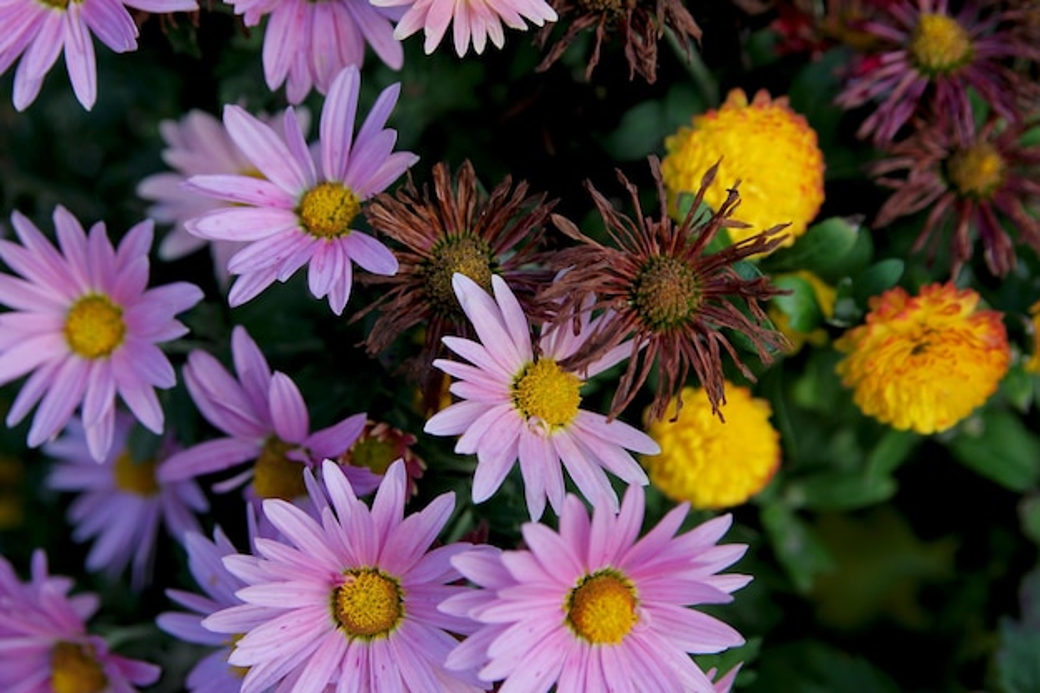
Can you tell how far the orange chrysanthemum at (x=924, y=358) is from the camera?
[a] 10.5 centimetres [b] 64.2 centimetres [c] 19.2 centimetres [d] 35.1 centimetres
d
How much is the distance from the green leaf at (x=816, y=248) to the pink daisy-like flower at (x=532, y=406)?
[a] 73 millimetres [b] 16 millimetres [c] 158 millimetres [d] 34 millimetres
a
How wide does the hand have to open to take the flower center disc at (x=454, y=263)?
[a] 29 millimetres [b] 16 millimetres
b
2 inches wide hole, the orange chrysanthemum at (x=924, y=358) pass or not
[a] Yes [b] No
a
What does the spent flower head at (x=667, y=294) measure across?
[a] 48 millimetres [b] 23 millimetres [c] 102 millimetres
a
